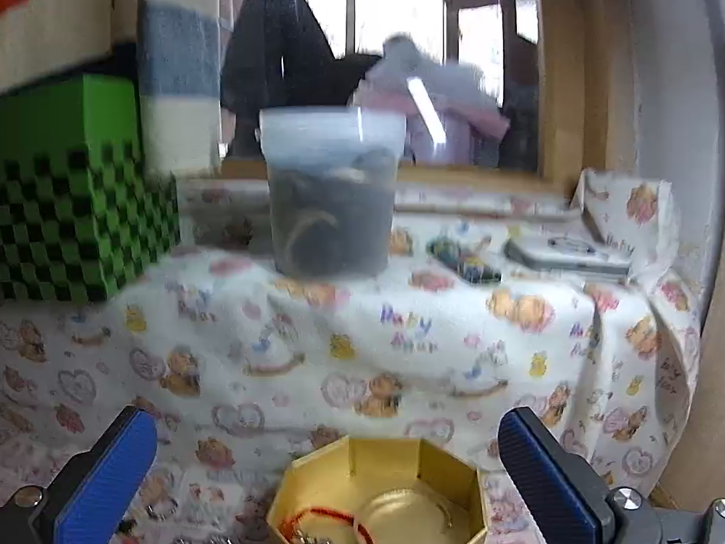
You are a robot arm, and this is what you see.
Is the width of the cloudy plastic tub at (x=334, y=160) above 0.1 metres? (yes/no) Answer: No.
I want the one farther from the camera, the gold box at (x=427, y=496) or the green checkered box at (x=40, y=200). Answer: The gold box.
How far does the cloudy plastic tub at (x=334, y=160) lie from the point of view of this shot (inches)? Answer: 8.9 inches.
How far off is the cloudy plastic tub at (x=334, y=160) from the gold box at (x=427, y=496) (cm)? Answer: 22.6 centimetres.
